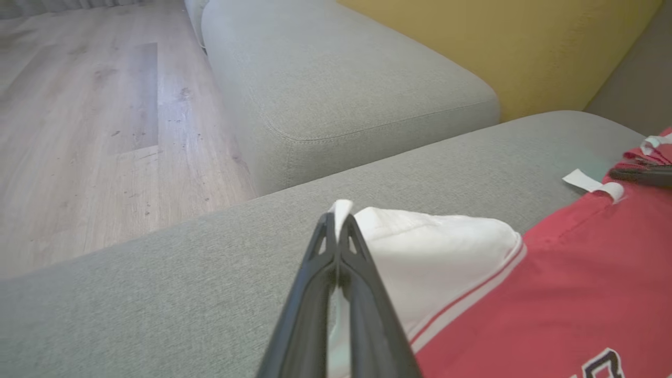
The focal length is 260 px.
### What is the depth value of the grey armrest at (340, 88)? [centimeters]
roughly 48.2 centimeters

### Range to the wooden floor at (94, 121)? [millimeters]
roughly 983 millimeters

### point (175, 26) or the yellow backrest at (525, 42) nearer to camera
the yellow backrest at (525, 42)

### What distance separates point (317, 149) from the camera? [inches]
roughly 16.6 inches

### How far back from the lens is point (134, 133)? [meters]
roughly 0.946 meters

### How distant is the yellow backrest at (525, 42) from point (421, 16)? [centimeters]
roughly 34.7 centimeters

